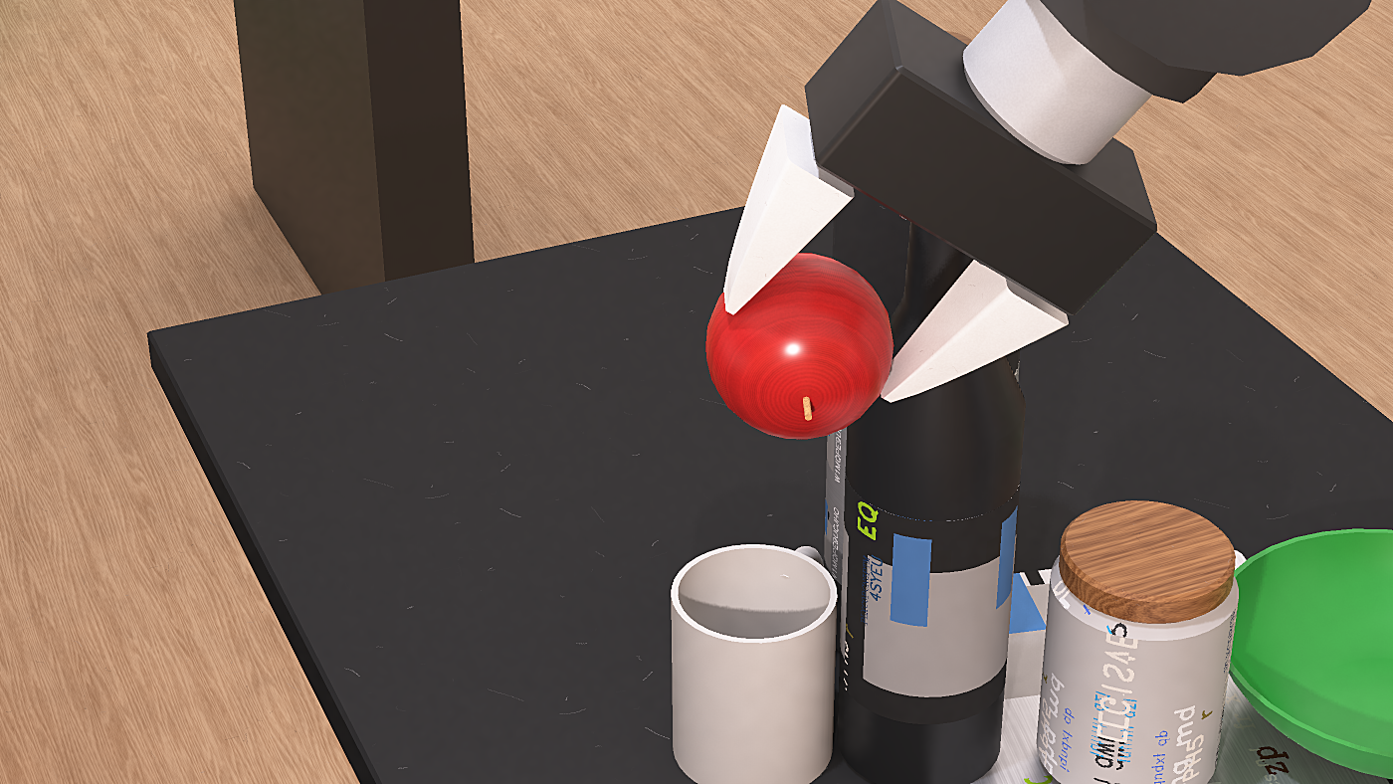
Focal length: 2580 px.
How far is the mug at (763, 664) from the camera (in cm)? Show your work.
Real span ≈ 7.3 cm
Opposite edges: (672, 664), (834, 664)
Apparent span = 834 − 672 = 162 px
Distance from the camera = focal length × real span ÷ apparent span = 2580 × 7.3 ÷ 162 = 116.3 cm
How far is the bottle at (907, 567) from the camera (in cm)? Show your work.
Real span ≈ 7.4 cm
Opposite edges: (843, 564), (1013, 573)
Apparent span = √((1013 − 843)² + (573 − 564)²) = 170 px
Distance from the camera = focal length × real span ÷ apparent span = 2580 × 7.4 ÷ 170 = 112.3 cm
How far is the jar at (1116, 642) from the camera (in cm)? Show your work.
Real span ≈ 8.1 cm
Opposite edges: (1045, 637), (1231, 652)
Apparent span = √((1231 − 1045)² + (652 − 637)²) = 187 px
Distance from the camera = focal length × real span ÷ apparent span = 2580 × 8.1 ÷ 187 = 111.8 cm
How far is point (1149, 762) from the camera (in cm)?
114.0
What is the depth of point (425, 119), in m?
2.890
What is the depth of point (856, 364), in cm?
90.7
